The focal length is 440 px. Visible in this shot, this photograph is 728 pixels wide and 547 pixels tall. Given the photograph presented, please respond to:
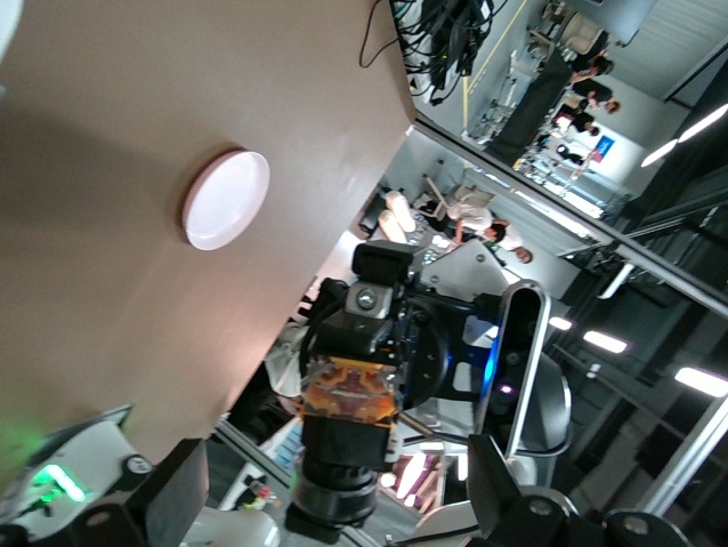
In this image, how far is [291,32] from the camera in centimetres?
65.3

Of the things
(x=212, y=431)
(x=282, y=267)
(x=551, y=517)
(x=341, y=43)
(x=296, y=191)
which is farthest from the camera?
(x=212, y=431)

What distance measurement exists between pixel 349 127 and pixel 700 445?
1.244 metres

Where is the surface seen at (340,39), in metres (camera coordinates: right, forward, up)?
(-0.041, 0.774, 0.410)

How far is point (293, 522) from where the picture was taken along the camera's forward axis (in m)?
0.330

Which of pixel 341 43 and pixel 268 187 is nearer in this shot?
pixel 341 43

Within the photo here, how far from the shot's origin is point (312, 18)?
673mm

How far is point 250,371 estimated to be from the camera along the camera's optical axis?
1.457 meters

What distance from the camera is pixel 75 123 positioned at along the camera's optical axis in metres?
0.447

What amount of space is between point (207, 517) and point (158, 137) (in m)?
0.642

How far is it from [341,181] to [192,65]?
2.174 feet

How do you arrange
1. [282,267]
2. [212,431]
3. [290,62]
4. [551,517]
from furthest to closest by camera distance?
[212,431] > [282,267] > [290,62] > [551,517]

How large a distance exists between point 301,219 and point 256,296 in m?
0.228

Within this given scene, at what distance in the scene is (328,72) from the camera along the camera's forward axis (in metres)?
0.804

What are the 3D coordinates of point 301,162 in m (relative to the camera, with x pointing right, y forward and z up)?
(-0.129, 0.921, 0.230)

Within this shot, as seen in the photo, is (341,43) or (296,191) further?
(296,191)

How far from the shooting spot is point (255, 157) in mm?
728

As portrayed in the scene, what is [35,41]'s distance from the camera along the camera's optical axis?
378 millimetres

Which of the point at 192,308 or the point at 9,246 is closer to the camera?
the point at 9,246

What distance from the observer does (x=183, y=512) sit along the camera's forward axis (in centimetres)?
13.0

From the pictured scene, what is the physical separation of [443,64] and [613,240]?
667mm

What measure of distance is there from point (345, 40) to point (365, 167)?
0.502 m

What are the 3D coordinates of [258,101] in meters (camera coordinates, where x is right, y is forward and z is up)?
(-0.162, 0.681, 0.265)
